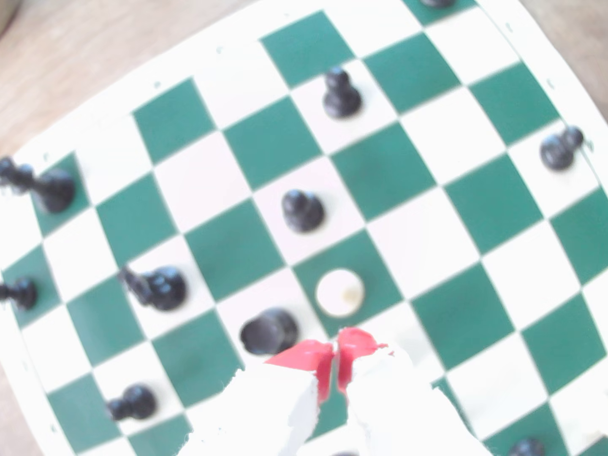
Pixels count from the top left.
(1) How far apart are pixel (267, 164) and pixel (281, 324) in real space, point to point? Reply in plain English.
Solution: ~0.074 metres
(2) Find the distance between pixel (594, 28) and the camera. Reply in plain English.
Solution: Depth: 0.227 metres.
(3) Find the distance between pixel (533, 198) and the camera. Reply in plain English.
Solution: Roughly 0.216 metres.
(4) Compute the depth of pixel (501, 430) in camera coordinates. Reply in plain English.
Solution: I'd estimate 0.201 metres.
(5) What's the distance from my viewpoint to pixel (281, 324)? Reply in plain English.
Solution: Roughly 0.207 metres.
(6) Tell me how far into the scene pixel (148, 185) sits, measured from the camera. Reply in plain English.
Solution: It's roughly 0.244 metres from the lens.
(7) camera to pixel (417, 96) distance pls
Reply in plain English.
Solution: I'd estimate 0.233 metres.
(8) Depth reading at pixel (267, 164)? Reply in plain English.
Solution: Roughly 0.237 metres from the viewpoint.
